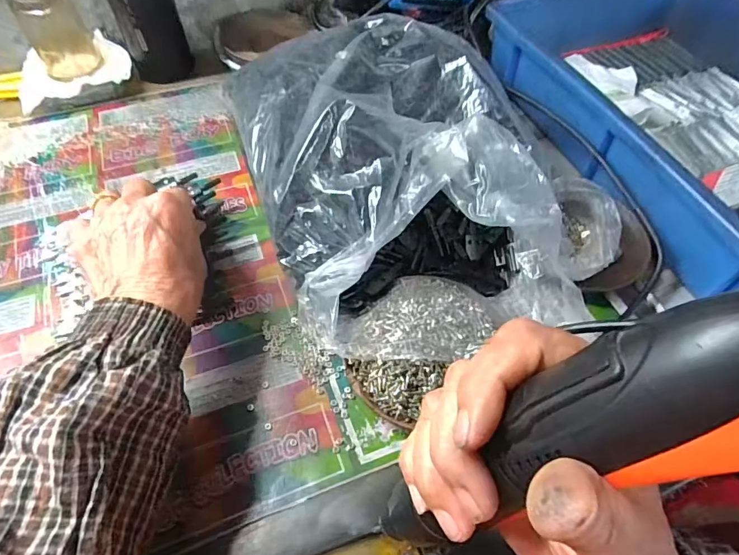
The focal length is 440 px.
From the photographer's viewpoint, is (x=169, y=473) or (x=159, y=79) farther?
(x=159, y=79)

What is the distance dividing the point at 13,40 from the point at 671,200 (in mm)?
666

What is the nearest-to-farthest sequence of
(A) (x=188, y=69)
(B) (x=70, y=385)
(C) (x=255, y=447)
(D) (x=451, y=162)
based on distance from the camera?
(B) (x=70, y=385)
(C) (x=255, y=447)
(D) (x=451, y=162)
(A) (x=188, y=69)

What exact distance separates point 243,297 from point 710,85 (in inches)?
22.57

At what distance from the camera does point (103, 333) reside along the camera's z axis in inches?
8.72

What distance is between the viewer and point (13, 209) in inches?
15.38

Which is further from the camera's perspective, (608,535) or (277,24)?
(277,24)

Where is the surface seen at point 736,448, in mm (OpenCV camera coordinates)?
(81, 38, 101)

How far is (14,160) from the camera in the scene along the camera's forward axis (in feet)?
1.396

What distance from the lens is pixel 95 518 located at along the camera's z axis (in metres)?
0.176

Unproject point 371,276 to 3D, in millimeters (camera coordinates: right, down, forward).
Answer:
(1, 0, 332)

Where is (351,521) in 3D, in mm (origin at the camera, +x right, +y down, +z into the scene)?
(-11, 142, 256)

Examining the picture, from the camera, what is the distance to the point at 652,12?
22.73 inches

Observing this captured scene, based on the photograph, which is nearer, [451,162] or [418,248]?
[451,162]

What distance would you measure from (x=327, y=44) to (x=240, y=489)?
33.9cm

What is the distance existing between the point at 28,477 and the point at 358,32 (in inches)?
14.59

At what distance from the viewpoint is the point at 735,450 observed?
10.1cm

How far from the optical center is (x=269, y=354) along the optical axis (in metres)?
0.319

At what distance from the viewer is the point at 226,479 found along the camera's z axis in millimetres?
271

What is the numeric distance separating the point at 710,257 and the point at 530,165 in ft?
0.569

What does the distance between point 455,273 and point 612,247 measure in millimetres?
119

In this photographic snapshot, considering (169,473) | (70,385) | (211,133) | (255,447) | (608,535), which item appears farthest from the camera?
(211,133)

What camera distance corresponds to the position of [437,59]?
1.212 feet
